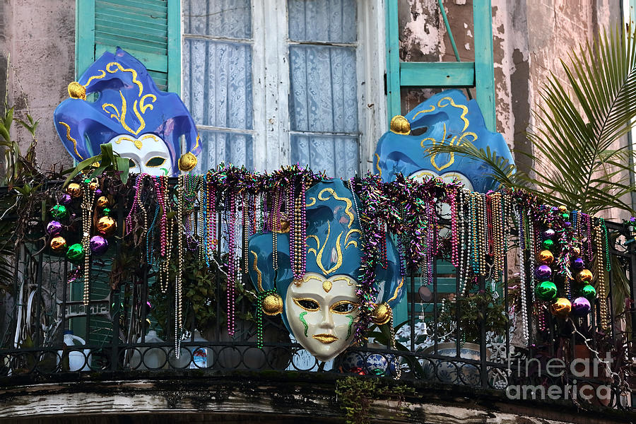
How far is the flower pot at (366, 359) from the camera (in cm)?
1083.6
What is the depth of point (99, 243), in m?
10.56
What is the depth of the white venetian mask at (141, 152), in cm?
1180.0
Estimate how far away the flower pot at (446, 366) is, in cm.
1100.3
